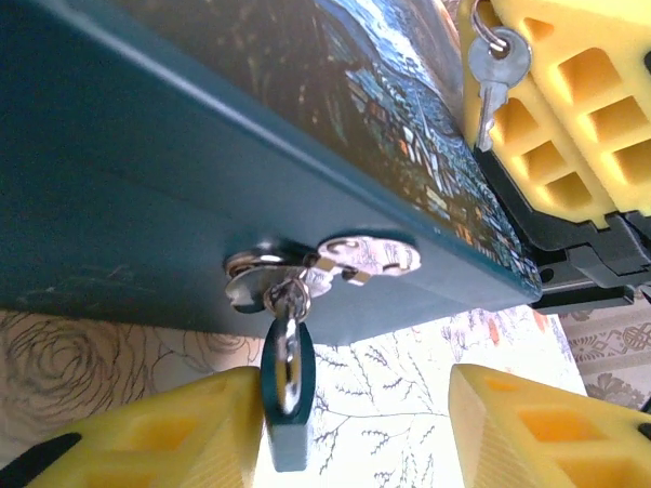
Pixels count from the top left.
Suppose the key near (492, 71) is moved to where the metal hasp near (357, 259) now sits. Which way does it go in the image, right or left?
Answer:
left
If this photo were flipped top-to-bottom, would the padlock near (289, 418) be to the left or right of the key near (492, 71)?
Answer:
left
